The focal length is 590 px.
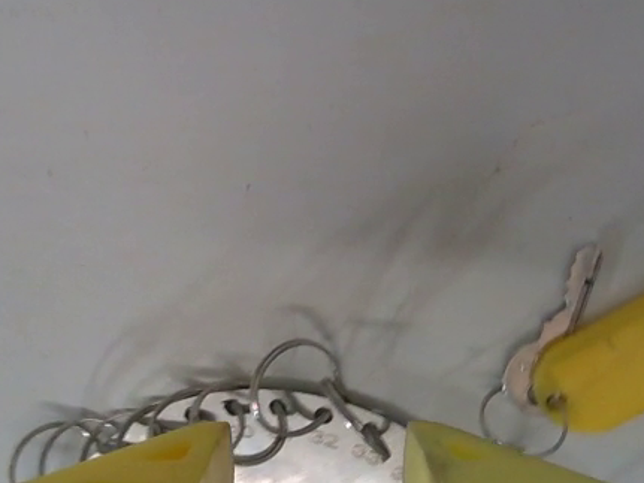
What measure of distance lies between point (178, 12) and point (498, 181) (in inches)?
3.24

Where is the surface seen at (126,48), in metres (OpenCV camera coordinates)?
(-0.047, -0.046, 0.139)

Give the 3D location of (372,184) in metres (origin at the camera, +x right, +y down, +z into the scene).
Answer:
(0.011, -0.013, 0.133)

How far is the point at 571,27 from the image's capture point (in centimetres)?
12.0

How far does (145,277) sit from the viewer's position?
148mm

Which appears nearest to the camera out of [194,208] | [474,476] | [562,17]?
[474,476]

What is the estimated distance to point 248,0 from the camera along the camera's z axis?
13.2 cm

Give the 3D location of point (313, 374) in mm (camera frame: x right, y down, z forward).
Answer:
(-2, 32, 143)

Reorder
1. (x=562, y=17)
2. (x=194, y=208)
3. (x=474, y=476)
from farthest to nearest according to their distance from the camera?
(x=194, y=208) > (x=562, y=17) > (x=474, y=476)

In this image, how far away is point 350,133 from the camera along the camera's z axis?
132 millimetres

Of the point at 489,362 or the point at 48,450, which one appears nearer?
the point at 489,362

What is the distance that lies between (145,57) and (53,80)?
0.026 meters

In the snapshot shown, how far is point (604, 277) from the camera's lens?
12.7 centimetres

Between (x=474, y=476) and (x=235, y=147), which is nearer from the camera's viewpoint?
(x=474, y=476)

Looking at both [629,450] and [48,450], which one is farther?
[48,450]

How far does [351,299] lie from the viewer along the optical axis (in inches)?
5.44

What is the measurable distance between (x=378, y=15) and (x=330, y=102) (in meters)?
0.021

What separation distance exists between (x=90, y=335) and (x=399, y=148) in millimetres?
93

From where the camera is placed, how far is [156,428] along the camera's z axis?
0.498 feet

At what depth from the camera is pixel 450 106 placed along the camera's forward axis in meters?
0.127

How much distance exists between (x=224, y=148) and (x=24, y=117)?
54 millimetres

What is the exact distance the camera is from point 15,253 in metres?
0.154
